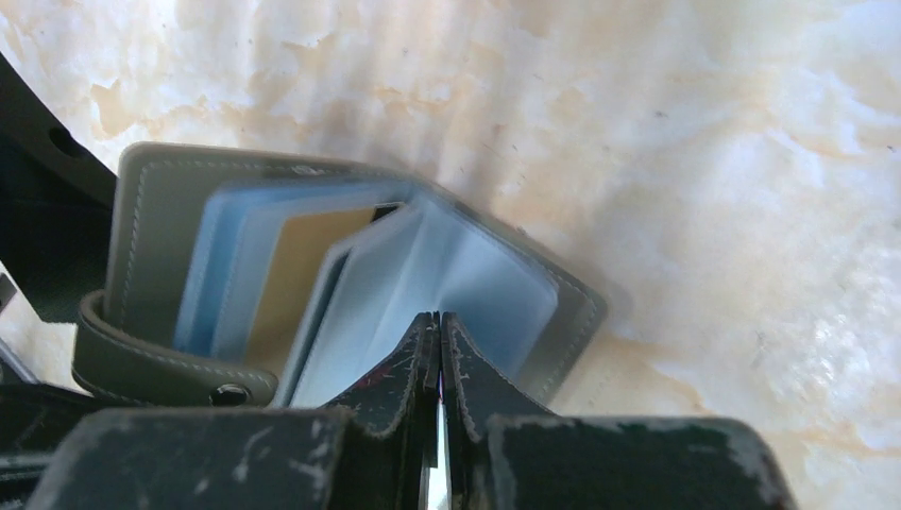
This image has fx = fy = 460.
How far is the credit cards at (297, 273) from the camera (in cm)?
11.6
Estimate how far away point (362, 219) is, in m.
0.13
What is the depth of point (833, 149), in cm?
10.2
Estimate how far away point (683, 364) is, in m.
0.13
